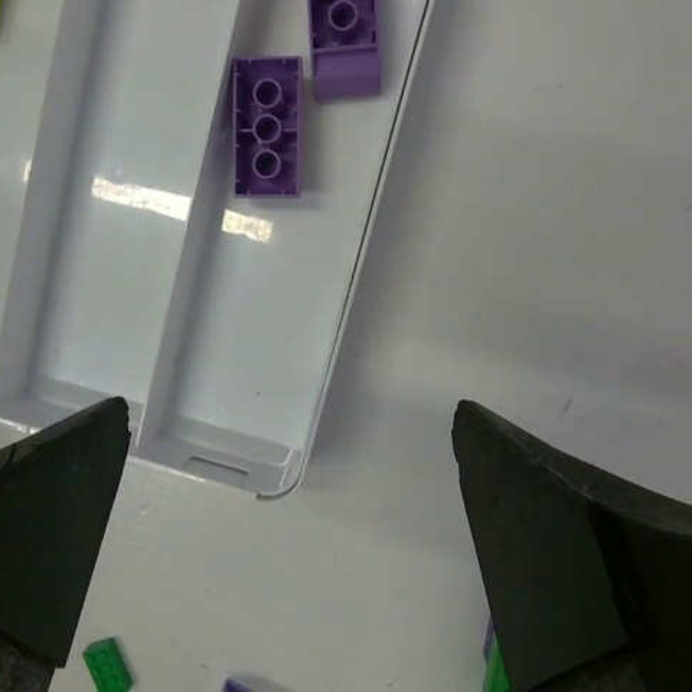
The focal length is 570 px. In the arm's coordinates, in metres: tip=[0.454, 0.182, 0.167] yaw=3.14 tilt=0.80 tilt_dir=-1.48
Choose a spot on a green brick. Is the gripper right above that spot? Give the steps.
Green brick: pixel (103, 656)
Going straight down, the gripper lands at: (324, 361)
Error right in the picture ≈ -0.129 m
Error up in the picture ≈ -0.174 m
Picture right, in the arm's axes = (cos(yaw), sin(yaw)) = (cos(3.14), sin(3.14)) = (-1.000, 0.002)
Picture up, in the arm's axes = (-sin(yaw), cos(yaw)) = (-0.002, -1.000)
Move = error right · picture right + error up · picture up = -0.129 · (-1.000, 0.002) + (-0.174) · (-0.002, -1.000) = (0.129, 0.174) m
Target = tip + move = (0.454, 0.182) + (0.129, 0.174) = (0.583, 0.356) m
Distance to move = √(0.129² + 0.174²) = 0.217 m
Lined up (within 0.02 m)? 0.217 ≥ 0.02, so no
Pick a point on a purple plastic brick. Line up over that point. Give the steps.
Purple plastic brick: pixel (265, 82)
Going straight down, the gripper lands at: (324, 361)
Error right in the picture ≈ -0.027 m
Error up in the picture ≈ 0.130 m
Picture right, in the arm's axes = (cos(yaw), sin(yaw)) = (cos(3.14), sin(3.14)) = (-1.000, 0.002)
Picture up, in the arm's axes = (-sin(yaw), cos(yaw)) = (-0.002, -1.000)
Move = error right · picture right + error up · picture up = -0.027 · (-1.000, 0.002) + 0.130 · (-0.002, -1.000) = (0.027, -0.130) m
Target = tip + move = (0.454, 0.182) + (0.027, -0.130) = (0.481, 0.052) m
Distance to move = √(0.027² + (-0.130)²) = 0.133 m
Lined up before moving (within 0.02 m)? 0.133 ≥ 0.02, so no
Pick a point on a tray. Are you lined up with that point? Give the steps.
Tray: pixel (52, 253)
Going straight down, the gripper lands at: (324, 361)
Error right in the picture ≈ -0.147 m
Error up in the picture ≈ 0.055 m
Picture right, in the arm's axes = (cos(yaw), sin(yaw)) = (cos(3.14), sin(3.14)) = (-1.000, 0.002)
Picture up, in the arm's axes = (-sin(yaw), cos(yaw)) = (-0.002, -1.000)
Move = error right · picture right + error up · picture up = -0.147 · (-1.000, 0.002) + 0.055 · (-0.002, -1.000) = (0.147, -0.055) m
Target = tip + move = (0.454, 0.182) + (0.147, -0.055) = (0.601, 0.127) m
Distance to move = √(0.147² + (-0.055)²) = 0.157 m
Lined up (within 0.02 m)? 0.157 ≥ 0.02, so no
